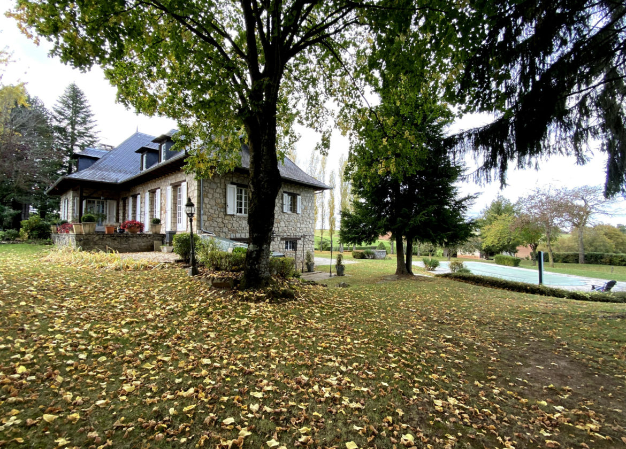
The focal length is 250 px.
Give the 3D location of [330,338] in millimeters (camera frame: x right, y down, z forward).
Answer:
(248, 1624, 3631)

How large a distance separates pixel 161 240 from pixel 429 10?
42.3ft

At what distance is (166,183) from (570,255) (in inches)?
1359

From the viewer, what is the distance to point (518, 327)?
4.61 meters

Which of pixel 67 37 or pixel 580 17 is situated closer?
pixel 580 17

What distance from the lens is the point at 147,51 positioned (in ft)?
16.3

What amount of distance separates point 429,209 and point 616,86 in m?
6.68

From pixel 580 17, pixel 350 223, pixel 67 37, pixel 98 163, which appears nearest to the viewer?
pixel 580 17

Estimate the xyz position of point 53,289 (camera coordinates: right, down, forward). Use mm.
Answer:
(-4672, 1181, 4582)

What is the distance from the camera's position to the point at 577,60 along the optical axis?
314cm

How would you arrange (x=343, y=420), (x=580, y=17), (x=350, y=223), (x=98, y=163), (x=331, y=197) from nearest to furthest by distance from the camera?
(x=343, y=420)
(x=580, y=17)
(x=350, y=223)
(x=98, y=163)
(x=331, y=197)

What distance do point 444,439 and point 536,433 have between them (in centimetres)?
82

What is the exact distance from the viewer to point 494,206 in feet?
109

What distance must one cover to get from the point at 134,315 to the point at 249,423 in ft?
9.00

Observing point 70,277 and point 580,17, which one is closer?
point 580,17

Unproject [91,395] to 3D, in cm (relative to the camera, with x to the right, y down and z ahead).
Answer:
(-181, 140, 208)

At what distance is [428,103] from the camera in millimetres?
5770

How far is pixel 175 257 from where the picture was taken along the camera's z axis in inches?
359

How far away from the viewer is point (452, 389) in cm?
266

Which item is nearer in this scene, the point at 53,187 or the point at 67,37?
the point at 67,37

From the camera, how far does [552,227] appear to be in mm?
21109

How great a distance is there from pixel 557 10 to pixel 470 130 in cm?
154

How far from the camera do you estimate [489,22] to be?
3234mm
